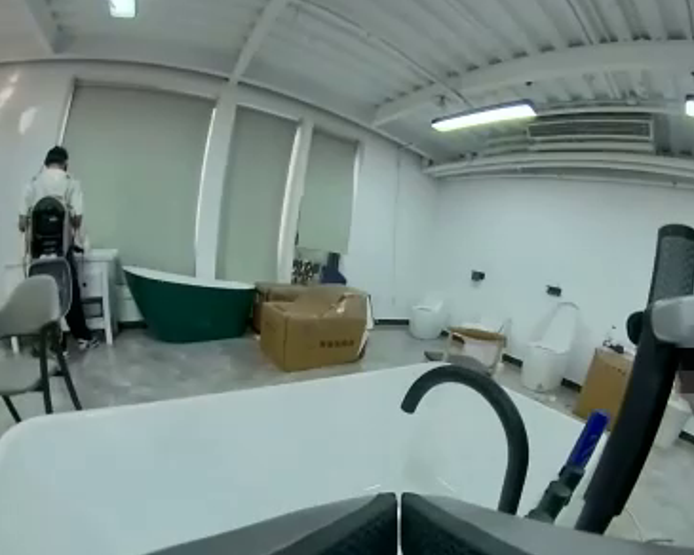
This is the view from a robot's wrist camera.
<question>Any idea how far pixel x=238, y=103 is from pixel x=434, y=333?
A) 9.20 m
B) 5.98 m
C) 3.89 m
D) 14.15 m</question>
<answer>C</answer>
<question>Compare pixel x=443, y=265 with pixel x=343, y=487: which one is closer to the camera?
A) pixel x=343, y=487
B) pixel x=443, y=265</question>
<answer>A</answer>
<question>Are the camera and pixel x=196, y=234 separated by more than 2.4 m?
A) Yes
B) No</question>
<answer>A</answer>
